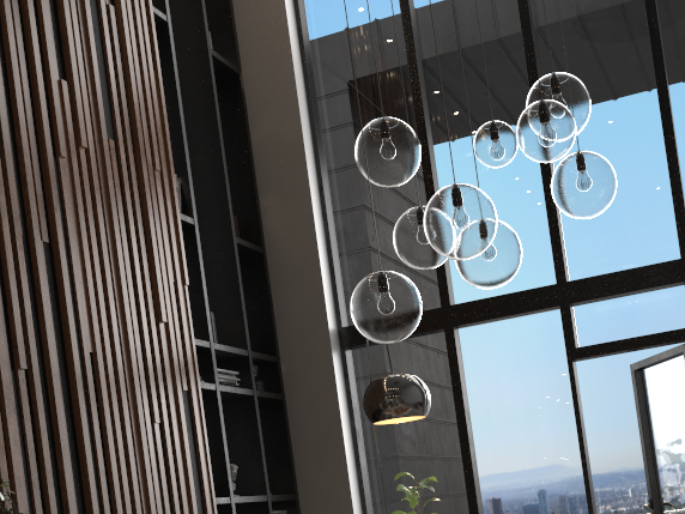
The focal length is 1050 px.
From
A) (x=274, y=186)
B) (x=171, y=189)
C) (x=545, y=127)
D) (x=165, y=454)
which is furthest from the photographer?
(x=274, y=186)

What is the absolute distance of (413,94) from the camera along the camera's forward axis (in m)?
8.03

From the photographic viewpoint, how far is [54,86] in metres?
5.84

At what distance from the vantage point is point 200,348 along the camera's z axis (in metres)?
6.96

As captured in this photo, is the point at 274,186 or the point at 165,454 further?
the point at 274,186

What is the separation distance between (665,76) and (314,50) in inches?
106

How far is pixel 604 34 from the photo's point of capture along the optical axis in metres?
7.66

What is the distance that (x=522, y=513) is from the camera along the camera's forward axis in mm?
7217

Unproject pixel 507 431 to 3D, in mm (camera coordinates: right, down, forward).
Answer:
(1169, 1221, 7379)

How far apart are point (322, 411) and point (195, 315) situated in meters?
1.24

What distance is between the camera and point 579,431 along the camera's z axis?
23.2ft

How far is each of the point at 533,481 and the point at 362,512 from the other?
130cm

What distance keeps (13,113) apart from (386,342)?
283cm

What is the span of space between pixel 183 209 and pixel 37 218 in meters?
1.91

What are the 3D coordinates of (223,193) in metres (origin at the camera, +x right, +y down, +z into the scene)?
(-0.83, -0.42, 7.76)

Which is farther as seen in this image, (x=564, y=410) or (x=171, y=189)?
(x=564, y=410)

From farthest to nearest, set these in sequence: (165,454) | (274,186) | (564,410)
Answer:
(274,186), (564,410), (165,454)

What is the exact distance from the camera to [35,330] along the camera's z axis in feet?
17.1

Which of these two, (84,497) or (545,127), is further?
(84,497)

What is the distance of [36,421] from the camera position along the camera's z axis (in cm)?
501

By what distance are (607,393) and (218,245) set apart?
18346 mm

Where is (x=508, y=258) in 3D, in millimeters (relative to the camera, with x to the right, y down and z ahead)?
(559, 1, 3596)

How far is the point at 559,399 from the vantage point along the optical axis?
23.9 feet
